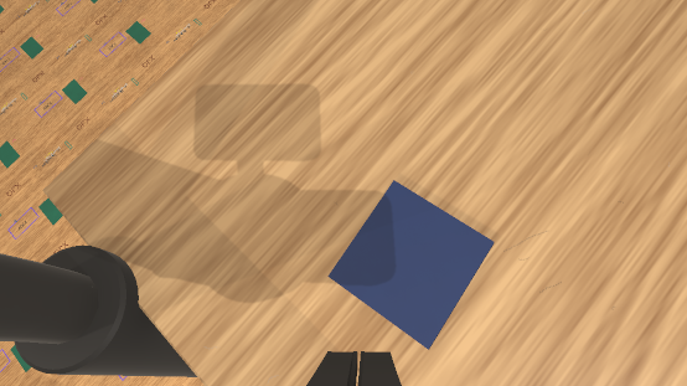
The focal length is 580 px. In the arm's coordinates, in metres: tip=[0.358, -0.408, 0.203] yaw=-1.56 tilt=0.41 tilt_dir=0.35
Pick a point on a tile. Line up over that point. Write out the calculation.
Tile: pixel (412, 262)
Where the gripper would land: (425, 372)
Error right in the picture ≈ -0.006 m
Error up in the picture ≈ 0.070 m
Picture right, in the arm's axes = (cos(yaw), sin(yaw)) = (cos(-1.56), sin(-1.56)) = (0.011, -1.000)
Picture up, in the arm's axes = (-sin(yaw), cos(yaw)) = (1.000, 0.011)
Move = error right · picture right + error up · picture up = -0.006 · (0.011, -1.000) + 0.070 · (1.000, 0.011) = (0.070, 0.007) m
Target = tip + move = (0.358, -0.408) + (0.070, 0.007) = (0.428, -0.401) m
Distance to move = √(0.070² + 0.007²) = 0.070 m
Lined up already (within 0.02 m)? 0.070 ≥ 0.02, so no
